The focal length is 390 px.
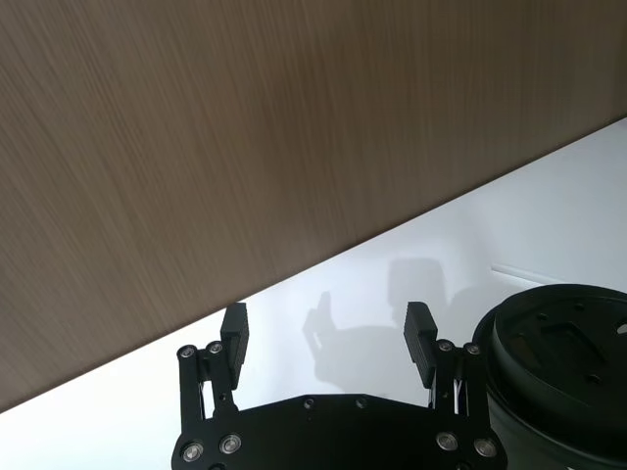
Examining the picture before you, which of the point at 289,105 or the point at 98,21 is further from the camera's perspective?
the point at 289,105

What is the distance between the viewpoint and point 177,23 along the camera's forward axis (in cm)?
28.8

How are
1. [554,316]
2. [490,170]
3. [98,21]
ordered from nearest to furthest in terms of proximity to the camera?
[554,316], [98,21], [490,170]

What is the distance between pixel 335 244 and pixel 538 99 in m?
0.33

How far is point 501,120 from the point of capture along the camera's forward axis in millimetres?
481

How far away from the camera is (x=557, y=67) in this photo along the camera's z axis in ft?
1.60

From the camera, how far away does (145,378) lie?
13.12 inches

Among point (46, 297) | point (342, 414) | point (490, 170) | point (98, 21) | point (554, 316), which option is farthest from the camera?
point (490, 170)

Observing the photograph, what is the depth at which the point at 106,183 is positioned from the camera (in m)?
0.31

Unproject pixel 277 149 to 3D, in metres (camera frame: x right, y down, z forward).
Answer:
(-0.033, -0.082, 0.362)

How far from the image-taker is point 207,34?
300 millimetres

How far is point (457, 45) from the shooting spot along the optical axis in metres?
0.41

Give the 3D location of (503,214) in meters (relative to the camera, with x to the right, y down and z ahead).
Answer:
(0.216, -0.025, 0.436)

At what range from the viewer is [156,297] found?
1.187 ft

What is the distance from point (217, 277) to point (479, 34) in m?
0.38

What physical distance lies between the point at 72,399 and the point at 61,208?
16.6 centimetres

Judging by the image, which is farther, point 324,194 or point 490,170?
point 490,170

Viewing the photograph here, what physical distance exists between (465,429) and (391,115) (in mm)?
347

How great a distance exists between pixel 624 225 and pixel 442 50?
0.836 feet

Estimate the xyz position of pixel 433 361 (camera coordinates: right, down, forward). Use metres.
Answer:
(0.047, 0.049, 0.150)

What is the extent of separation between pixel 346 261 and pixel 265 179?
126 mm

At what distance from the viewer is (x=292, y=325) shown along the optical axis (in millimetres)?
350

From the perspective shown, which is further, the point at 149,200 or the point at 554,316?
the point at 149,200
